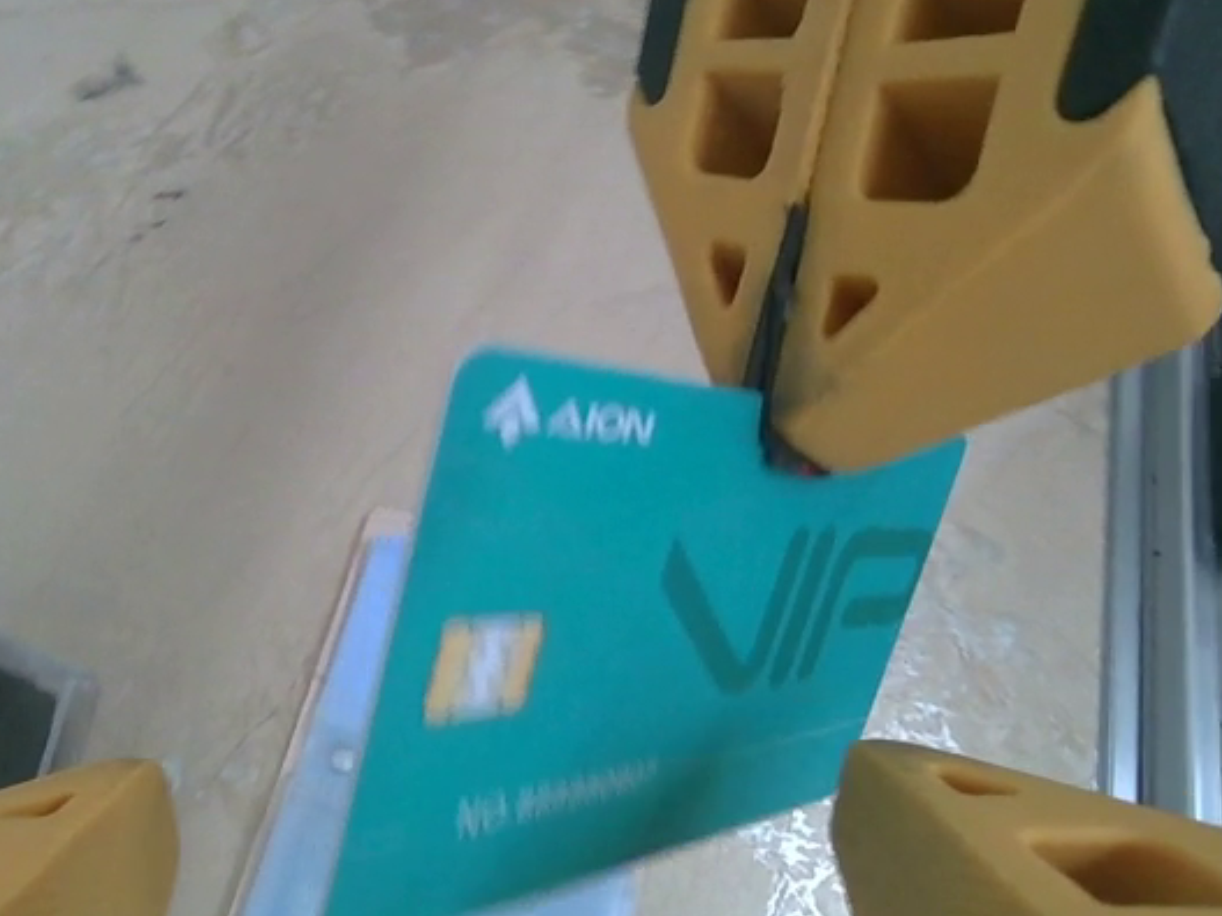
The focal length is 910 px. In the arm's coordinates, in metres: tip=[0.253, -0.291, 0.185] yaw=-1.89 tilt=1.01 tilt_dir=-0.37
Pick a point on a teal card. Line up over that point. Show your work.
Teal card: pixel (659, 648)
Where the gripper would land: (494, 785)
Error right in the image: about 0.016 m
Error up in the image: about 0.010 m
Image right, in the arm's axes = (cos(yaw), sin(yaw)) = (cos(-1.89), sin(-1.89)) = (-0.314, -0.949)
Image up, in the arm's axes = (-sin(yaw), cos(yaw)) = (0.949, -0.314)
Move = error right * image right + error up * image up = 0.016 * (-0.314, -0.949) + 0.010 * (0.949, -0.314) = (0.004, -0.018) m
Target = tip + move = (0.253, -0.291) + (0.004, -0.018) = (0.257, -0.309) m
Distance to move = sqrt(0.004^2 + (-0.018)^2) = 0.018 m
Lined up to begin with (within 0.02 m)? 0.018 < 0.02, so yes
